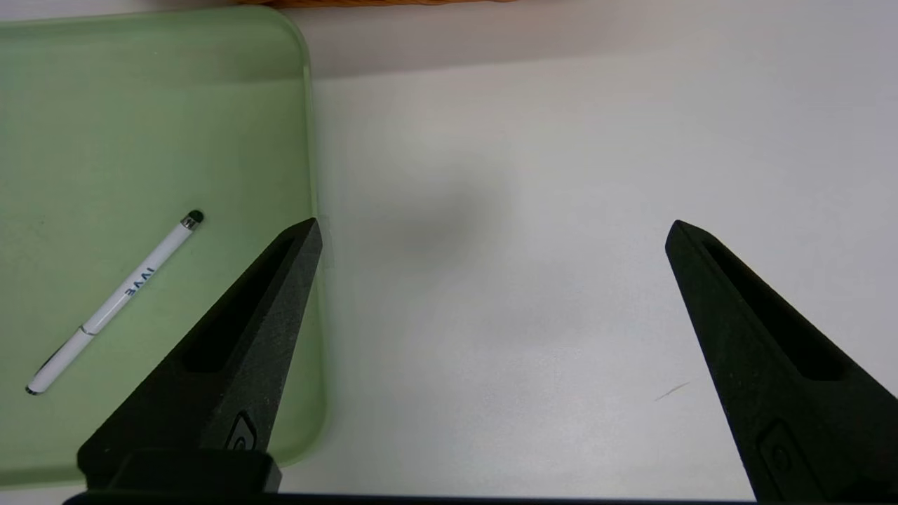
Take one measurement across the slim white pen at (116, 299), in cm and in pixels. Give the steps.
Actual size ≈ 14.1 cm
Endpoints: (29, 394), (199, 211)
Apparent size = √((199 − 29)² + (394 − 211)²) = 250 px
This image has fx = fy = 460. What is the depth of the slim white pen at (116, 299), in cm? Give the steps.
Distance from the camera = focal length × actual size ÷ apparent size = 460 × 14.1 ÷ 250 = 25.9 cm
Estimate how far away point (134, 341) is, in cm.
26.8
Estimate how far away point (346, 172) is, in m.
0.277
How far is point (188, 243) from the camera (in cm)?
27.2
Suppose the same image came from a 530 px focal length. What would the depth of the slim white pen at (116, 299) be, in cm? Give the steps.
Distance from the camera = focal length × actual size ÷ apparent size = 530 × 14.1 ÷ 250 = 29.9 cm
